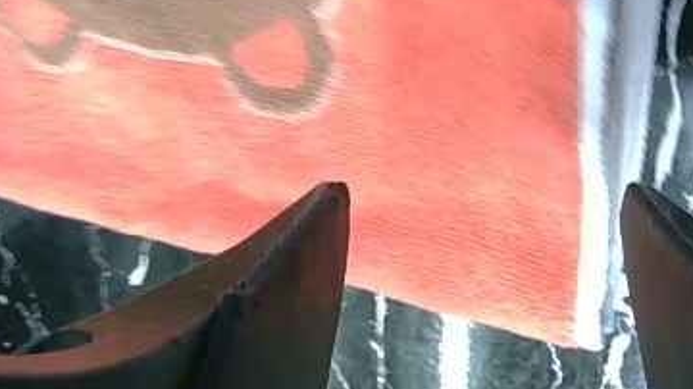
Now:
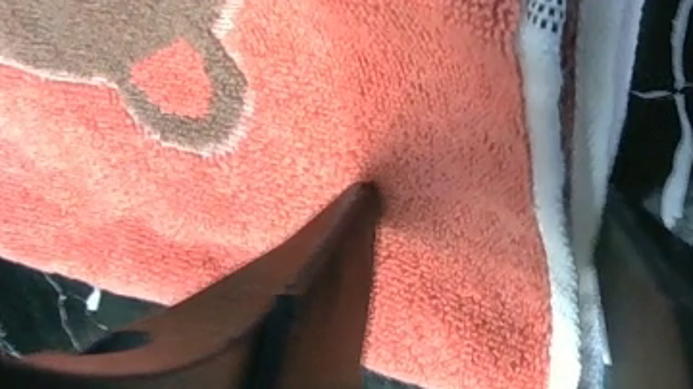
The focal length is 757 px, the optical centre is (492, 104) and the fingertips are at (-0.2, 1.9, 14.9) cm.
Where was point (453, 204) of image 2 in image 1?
[507, 152]
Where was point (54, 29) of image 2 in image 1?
[174, 15]
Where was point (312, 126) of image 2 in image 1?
[389, 92]
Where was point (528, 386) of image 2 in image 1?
[561, 305]
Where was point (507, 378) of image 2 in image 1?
[544, 299]
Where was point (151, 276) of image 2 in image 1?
[229, 231]
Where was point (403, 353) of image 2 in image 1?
[451, 289]
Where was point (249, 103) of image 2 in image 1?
[336, 74]
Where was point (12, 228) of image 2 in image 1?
[102, 193]
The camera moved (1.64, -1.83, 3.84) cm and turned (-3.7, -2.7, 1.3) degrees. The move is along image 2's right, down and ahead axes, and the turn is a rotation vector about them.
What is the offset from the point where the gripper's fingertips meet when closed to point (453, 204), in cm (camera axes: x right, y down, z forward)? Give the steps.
In image 1: (507, 152)
Lens distortion: small
Without the rotation = (507, 152) rotated by (3.7, 2.7, -1.3) degrees = (543, 102)
Disparity in y = 102 - 204 = -102 px
Pixels from centre = 102 - 104 = -2 px
Depth = (focal length * move down - pixels from centre * move ahead) / disparity = (757 * (-1.83) - (-2) * 3.84) / (-102) = (-1385.31 - (-7.68)) / (-102) = -1377.63 / (-102) = 13.5 cm
Right of the camera = (x - centre x) * depth / focal length = (453 - 492) * 13.5 / 757 = -0.7 cm
Down from the camera = (y - centre y) * depth / focal length = (204 - 104) * 13.5 / 757 = 1.8 cm
From the fingertips = (right, down, depth) - fingertips = (-0.7, 1.8, 13.5) - (-0.2, 1.9, 14.9) = (-0.5, -0.1, -1.4) cm
Would the fingertips close on that exact spot? maybe
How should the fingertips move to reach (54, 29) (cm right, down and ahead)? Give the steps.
In image 1: (174, 15)
Lens distortion: small
Without the rotation = (174, 15) rotated by (3.7, 2.7, -1.3) degrees = (210, -26)
Disparity in x = 210 - 54 = 156 px
Pixels from centre = 210 - 492 = -282 px
Depth = (focal length * move right - pixels from centre * move ahead) / disparity = (757 * 1.64 - (-282) * 3.84) / 156 = (1241.48 - (-1082.88)) / 156 = 2324.36 / 156 = 14.9 cm
Right of the camera = (x - centre x) * depth / focal length = (54 - 492) * 14.9 / 757 = -8.6 cm
Down from the camera = (y - centre y) * depth / focal length = (29 - 104) * 14.9 / 757 = -1.5 cm
From the fingertips = (right, down, depth) - fingertips = (-8.6, -1.5, 14.9) - (-0.2, 1.9, 14.9) = (-8.4, -3.4, 0.0) cm
Would the fingertips close on that exact spot? no
